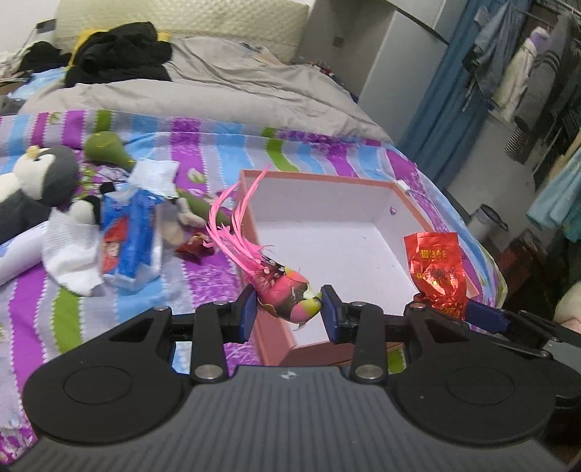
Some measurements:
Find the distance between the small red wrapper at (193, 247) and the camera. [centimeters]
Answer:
around 42 cm
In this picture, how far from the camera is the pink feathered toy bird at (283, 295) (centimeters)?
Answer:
around 14 cm
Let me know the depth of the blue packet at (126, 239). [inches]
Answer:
around 14 in
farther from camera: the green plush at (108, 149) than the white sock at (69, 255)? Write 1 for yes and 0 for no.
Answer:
1
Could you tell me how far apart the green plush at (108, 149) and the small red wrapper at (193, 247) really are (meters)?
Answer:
around 0.34 m
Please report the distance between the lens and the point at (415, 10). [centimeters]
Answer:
around 134 cm
